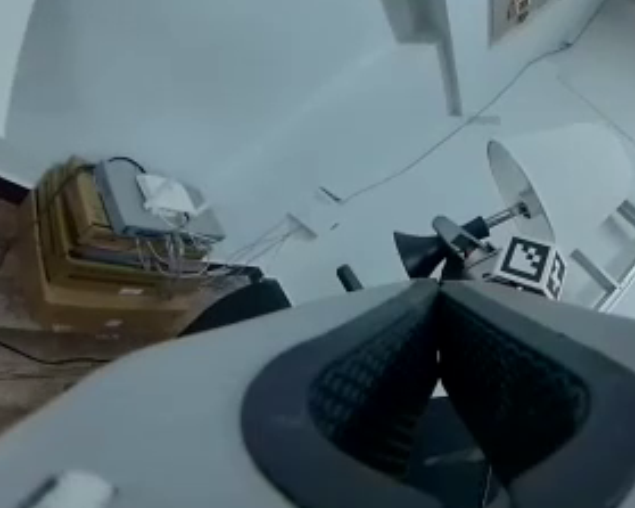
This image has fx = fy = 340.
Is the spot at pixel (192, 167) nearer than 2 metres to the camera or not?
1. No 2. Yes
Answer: 2
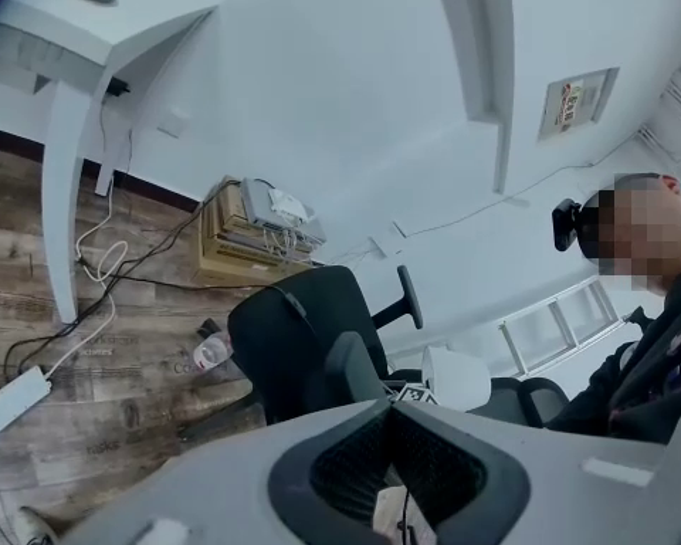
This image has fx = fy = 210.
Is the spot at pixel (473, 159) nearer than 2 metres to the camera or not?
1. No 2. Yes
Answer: 2
